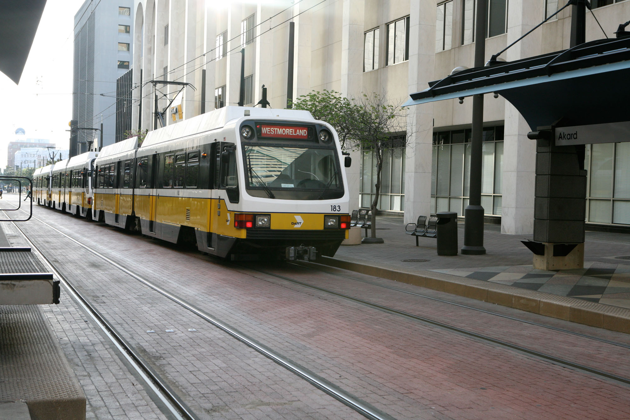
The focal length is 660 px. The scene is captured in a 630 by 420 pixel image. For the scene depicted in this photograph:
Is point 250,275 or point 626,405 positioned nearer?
point 626,405

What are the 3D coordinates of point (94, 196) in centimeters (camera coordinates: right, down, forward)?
(-946, -57, 2828)

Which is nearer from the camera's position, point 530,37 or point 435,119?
point 530,37

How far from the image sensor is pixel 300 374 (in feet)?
18.1

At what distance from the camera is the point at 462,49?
27.7m

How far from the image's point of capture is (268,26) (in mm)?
39906

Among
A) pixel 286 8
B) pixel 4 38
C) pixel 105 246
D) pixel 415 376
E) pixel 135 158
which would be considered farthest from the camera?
pixel 286 8

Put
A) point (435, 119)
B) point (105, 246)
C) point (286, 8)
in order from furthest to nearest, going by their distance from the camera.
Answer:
point (286, 8), point (435, 119), point (105, 246)

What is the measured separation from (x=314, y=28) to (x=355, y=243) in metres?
21.3

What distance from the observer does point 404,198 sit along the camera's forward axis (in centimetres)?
3072

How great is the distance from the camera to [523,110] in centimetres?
1220

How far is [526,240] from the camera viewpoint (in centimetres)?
1229

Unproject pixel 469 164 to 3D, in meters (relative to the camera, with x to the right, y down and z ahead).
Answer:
(7.03, -2.08, 30.03)

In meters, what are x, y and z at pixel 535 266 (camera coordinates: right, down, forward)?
(4.16, 1.07, 12.39)

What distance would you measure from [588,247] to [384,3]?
18599mm

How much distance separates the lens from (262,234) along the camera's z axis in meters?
12.1

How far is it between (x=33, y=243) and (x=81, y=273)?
7.06 meters

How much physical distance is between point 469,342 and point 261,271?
6324 millimetres

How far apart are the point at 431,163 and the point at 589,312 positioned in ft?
60.6

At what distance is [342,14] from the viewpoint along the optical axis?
33688 millimetres

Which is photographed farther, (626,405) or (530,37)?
(530,37)

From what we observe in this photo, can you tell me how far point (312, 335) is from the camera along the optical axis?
279 inches

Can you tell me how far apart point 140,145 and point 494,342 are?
1691cm
